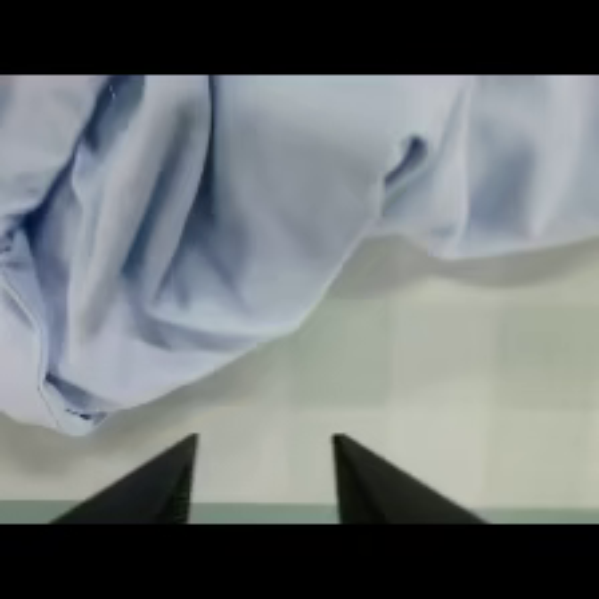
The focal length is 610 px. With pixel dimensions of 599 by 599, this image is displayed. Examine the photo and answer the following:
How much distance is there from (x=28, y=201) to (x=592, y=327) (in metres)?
0.229

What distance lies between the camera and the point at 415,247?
0.246m

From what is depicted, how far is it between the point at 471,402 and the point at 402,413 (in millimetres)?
29

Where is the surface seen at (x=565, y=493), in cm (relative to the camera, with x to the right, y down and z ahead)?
(13.1, 6.9, 26.3)

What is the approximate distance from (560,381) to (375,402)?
7.7cm

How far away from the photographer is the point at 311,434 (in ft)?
0.849

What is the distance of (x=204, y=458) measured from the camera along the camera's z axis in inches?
10.27

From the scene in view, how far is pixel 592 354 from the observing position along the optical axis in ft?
0.830

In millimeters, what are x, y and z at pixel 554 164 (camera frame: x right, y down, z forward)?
(113, -65, 236)

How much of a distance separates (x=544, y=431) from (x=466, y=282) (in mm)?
73

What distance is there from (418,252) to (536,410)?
0.274ft

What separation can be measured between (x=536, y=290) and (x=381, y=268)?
0.208ft

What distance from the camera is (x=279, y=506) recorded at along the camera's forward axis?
26.5cm

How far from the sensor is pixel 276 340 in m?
0.251

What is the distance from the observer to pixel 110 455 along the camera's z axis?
26.1 cm

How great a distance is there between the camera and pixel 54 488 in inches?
10.38

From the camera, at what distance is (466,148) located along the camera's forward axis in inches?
9.28

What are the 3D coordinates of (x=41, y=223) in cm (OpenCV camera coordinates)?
(-8.4, -4.2, 23.7)
